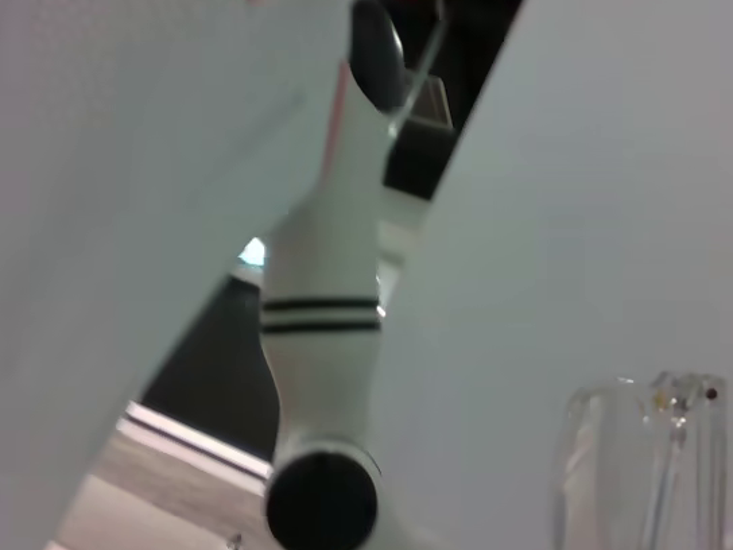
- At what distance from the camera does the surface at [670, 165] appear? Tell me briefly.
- 81.4 cm, roughly.
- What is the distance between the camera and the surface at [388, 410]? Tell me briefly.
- 80.4 cm, roughly.
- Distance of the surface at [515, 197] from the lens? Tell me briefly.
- Looks like 84.2 cm.
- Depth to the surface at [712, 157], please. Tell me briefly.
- The depth is 80.6 cm.
